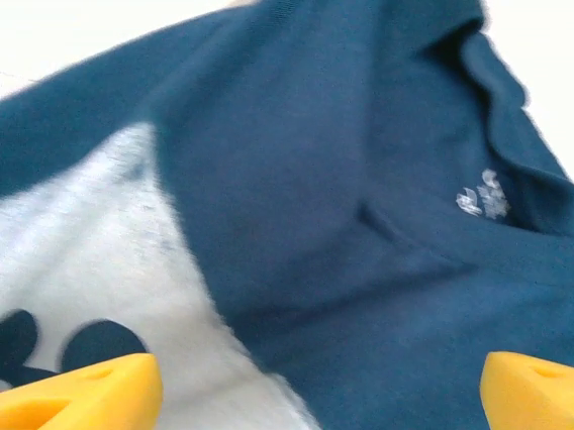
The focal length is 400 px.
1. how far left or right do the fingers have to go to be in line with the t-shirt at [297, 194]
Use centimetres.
0.9 to the left
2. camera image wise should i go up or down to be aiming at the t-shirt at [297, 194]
up
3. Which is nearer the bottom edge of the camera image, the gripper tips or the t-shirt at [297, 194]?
the gripper tips
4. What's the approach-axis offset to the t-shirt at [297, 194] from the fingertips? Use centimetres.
8.7
